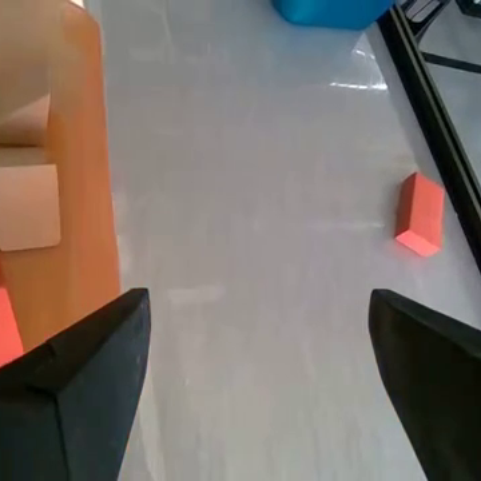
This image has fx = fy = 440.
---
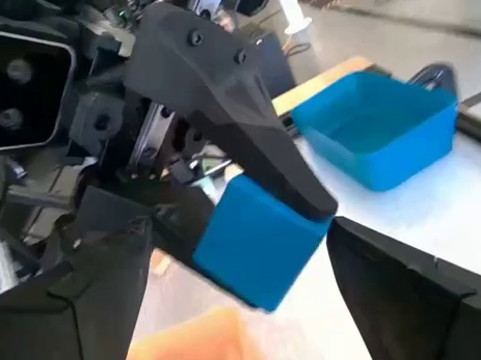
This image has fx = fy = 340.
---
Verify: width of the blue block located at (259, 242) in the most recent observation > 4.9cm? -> No.
